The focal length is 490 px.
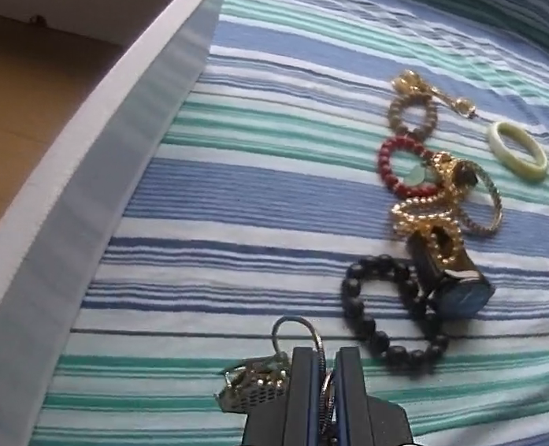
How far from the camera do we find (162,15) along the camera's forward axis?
245 mm

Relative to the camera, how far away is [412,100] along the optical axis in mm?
452

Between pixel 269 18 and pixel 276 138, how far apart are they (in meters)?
0.193

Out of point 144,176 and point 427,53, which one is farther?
point 427,53

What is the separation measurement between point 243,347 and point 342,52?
1.131ft

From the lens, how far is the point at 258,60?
0.418 metres

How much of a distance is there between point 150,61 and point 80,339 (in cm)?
13.8

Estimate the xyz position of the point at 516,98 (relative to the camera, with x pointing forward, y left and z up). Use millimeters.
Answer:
(544, -301, 159)

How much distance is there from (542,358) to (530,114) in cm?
35.0

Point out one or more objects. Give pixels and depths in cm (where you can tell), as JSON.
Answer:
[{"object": "thin silver chain", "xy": [325, 403]}, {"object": "white box", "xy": [27, 220], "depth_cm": 14.6}, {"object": "small pendant", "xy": [250, 384]}]

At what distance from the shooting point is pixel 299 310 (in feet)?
0.891

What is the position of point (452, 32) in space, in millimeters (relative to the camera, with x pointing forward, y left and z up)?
(617, -246, 271)

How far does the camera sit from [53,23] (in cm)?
36.1

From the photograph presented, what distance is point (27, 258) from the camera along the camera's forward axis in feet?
0.465

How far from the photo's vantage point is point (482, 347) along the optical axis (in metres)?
0.292

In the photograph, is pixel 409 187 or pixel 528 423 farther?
pixel 409 187

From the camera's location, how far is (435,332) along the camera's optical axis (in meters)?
0.284

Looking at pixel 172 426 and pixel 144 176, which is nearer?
pixel 172 426
